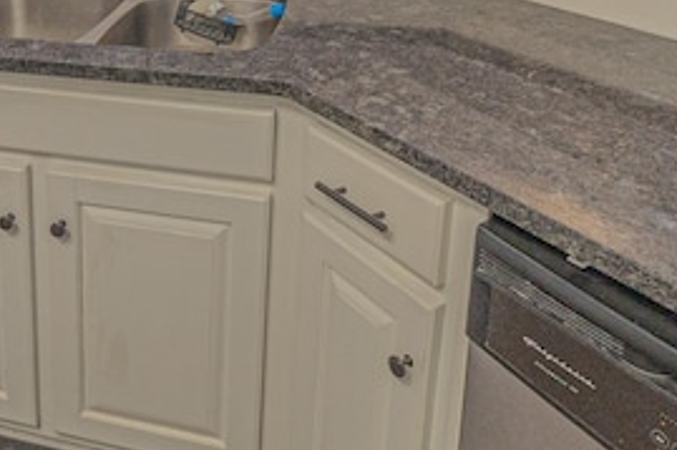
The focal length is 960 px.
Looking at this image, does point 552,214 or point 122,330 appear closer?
point 552,214

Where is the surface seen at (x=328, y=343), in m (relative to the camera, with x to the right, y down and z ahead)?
(-0.02, 0.20, 1.68)

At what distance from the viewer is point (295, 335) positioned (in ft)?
5.74

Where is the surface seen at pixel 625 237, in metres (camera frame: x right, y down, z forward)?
(0.31, 0.01, 1.10)

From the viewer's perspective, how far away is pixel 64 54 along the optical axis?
1.67 meters

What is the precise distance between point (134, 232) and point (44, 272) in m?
0.22

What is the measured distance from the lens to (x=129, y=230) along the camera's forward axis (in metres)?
1.74

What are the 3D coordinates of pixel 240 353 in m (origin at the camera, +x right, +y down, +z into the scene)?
(-0.18, 0.23, 1.81)

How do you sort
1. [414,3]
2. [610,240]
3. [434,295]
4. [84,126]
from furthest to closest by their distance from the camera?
[414,3] > [84,126] > [434,295] > [610,240]

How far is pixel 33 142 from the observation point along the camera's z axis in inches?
67.7

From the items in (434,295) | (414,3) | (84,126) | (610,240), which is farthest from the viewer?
(414,3)

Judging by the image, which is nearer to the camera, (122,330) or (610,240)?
(610,240)

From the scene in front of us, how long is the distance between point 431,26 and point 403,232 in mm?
625

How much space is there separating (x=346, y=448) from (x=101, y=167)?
65 cm

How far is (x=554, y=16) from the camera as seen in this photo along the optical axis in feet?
6.48

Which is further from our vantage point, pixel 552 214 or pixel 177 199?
pixel 177 199

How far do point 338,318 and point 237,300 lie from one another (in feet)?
0.73

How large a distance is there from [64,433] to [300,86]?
95cm

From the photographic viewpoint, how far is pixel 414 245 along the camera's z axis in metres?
1.40

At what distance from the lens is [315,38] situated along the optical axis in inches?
70.0

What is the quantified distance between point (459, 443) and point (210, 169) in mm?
612

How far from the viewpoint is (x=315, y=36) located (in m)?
1.79

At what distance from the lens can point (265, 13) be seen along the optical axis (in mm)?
2029
